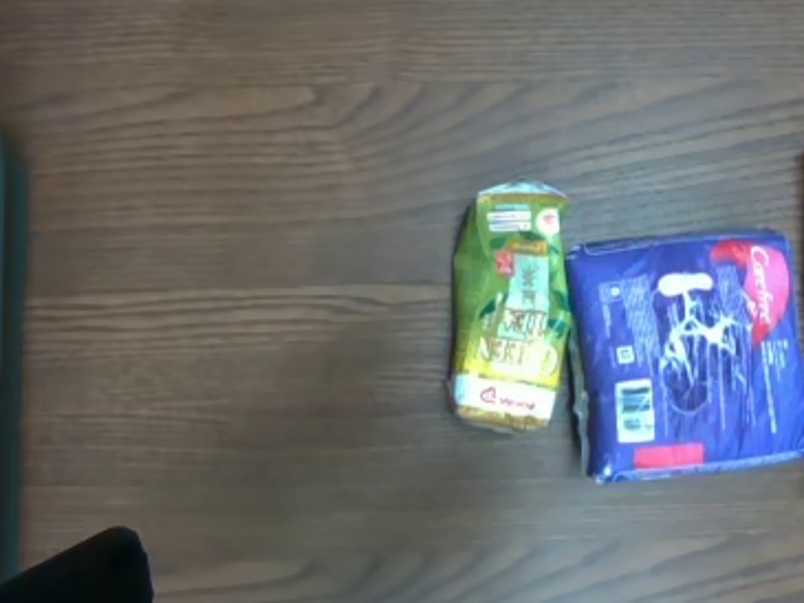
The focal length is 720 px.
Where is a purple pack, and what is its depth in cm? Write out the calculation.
Position in the image: (692, 403)
Endpoints: (676, 237), (700, 472)
Span in the image = sqrt((700 - 676)^2 + (472 - 237)^2) = 236 px
Physical span ≈ 12.6 cm
Distance from the camera = focal length * physical span / span in the image = 720 * 12.6 / 236 = 38.4 cm
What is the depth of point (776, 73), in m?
0.450
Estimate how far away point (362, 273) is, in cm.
43.3
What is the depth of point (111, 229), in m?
0.428
